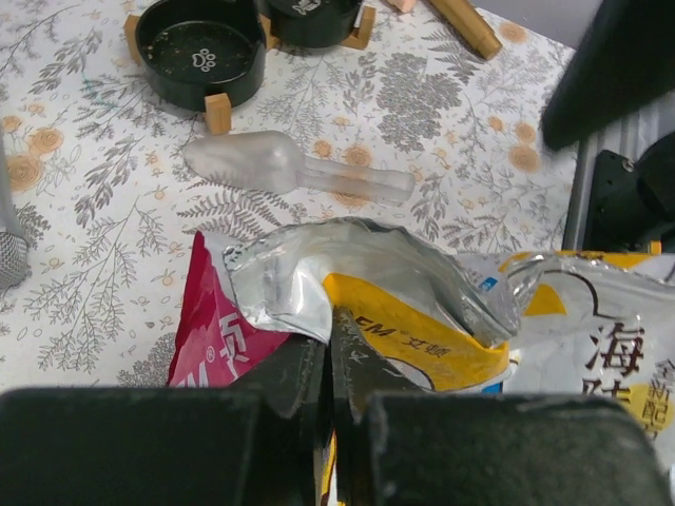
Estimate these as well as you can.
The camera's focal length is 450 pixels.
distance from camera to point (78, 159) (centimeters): 43
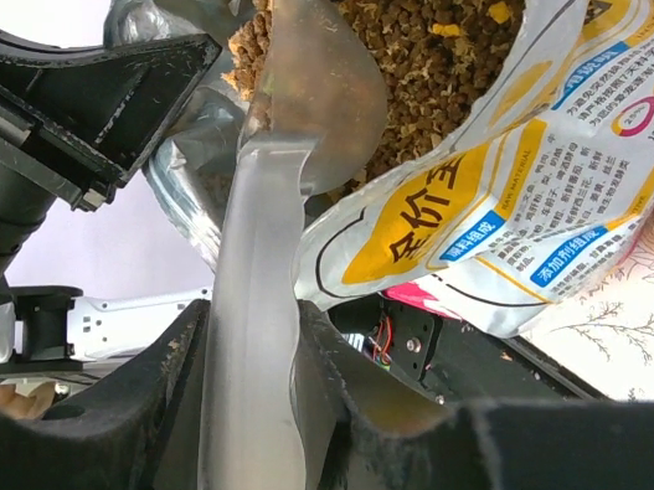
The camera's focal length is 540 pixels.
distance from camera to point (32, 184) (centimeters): 25
